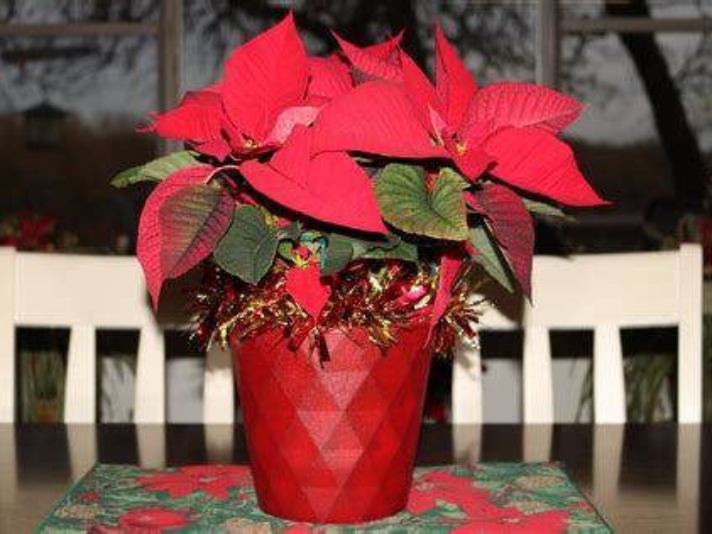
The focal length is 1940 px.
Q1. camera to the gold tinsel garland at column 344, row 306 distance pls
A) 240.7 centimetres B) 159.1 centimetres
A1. B)

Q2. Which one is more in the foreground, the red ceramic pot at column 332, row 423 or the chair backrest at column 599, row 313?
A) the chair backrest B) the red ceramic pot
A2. B)

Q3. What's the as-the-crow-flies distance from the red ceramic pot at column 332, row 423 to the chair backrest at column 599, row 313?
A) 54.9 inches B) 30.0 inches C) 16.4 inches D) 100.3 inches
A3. B)

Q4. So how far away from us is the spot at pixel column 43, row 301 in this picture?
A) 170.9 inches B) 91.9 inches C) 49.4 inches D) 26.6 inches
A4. B)

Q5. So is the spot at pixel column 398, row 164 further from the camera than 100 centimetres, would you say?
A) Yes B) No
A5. A)

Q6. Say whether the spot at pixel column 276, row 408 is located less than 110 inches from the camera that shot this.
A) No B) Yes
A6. B)

